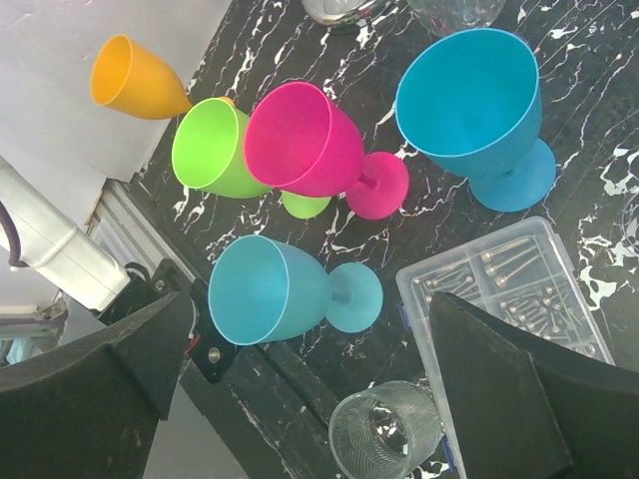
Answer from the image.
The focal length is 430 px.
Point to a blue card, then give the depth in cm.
No blue card in this image.
Give me the range from the camera to the point at 165,214.
66.5 cm.
Tell me the distance from the camera to the orange goblet at 136,81.
47.7 cm.
please estimate depth for the point at 477,318
11.0 cm.
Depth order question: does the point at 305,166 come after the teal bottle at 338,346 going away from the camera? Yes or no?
Not in the image.
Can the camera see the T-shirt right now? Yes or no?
No.
